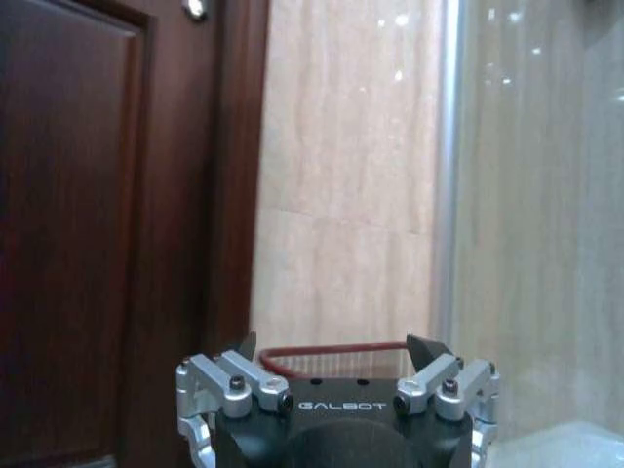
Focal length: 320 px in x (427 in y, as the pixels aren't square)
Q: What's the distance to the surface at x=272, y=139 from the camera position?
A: Maybe 0.641 meters.
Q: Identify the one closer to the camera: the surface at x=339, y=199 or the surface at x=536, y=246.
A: the surface at x=339, y=199
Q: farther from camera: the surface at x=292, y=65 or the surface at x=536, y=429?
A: The surface at x=536, y=429, by depth.
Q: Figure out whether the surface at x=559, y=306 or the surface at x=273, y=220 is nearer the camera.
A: The surface at x=273, y=220, I think.
